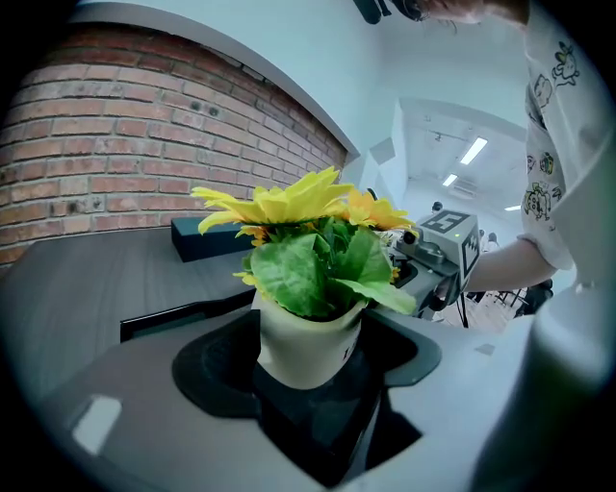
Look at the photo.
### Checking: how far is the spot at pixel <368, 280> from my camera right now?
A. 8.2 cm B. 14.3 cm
A.

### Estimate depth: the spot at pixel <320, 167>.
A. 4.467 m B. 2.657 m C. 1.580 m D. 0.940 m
D.

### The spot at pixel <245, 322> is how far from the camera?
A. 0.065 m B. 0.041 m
A.

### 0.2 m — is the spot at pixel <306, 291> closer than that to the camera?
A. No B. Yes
B.

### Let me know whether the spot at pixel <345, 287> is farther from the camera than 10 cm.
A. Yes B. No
B.

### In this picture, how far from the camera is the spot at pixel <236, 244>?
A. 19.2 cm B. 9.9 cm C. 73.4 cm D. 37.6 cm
D.

